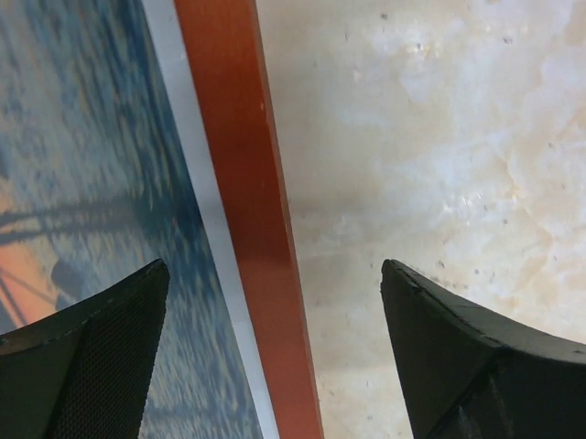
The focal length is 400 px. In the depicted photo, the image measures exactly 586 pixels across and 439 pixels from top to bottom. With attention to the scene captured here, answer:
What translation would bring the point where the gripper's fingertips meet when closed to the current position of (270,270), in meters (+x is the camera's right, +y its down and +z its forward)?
(-0.003, 0.001, 0.012)

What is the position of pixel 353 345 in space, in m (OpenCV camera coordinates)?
(0.029, 0.060, 0.190)

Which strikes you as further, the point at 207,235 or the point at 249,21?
the point at 207,235

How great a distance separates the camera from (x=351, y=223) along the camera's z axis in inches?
6.22

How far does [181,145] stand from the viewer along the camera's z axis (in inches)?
5.48

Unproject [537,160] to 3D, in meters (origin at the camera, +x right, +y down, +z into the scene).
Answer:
(0.088, -0.021, 0.146)

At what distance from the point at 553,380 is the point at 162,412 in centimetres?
19.8

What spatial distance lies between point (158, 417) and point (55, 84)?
17.1 cm

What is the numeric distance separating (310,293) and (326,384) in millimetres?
60

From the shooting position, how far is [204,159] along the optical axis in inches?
5.61

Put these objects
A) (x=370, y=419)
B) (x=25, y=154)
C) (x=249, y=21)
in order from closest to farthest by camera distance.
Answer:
(x=249, y=21), (x=25, y=154), (x=370, y=419)

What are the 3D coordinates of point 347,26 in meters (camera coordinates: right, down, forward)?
(0.017, -0.061, 0.124)

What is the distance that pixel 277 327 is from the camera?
17.6 cm

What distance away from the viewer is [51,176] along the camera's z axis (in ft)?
0.478

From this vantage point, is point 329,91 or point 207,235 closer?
point 329,91

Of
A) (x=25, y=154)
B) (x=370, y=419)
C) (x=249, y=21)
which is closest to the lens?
(x=249, y=21)

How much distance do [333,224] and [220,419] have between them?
127mm

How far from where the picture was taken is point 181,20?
119mm

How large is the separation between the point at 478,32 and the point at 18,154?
0.541ft

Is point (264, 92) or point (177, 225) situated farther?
point (177, 225)

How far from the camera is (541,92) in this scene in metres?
0.134

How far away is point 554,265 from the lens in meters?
0.167

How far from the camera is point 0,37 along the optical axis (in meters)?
0.124

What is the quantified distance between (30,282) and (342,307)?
13.9 cm

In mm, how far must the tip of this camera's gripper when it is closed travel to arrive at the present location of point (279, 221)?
19

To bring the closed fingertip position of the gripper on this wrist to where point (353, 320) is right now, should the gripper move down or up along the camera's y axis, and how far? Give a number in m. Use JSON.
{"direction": "down", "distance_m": 0.027}

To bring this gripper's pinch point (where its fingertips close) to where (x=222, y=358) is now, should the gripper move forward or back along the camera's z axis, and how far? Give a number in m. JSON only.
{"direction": "forward", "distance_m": 0.037}
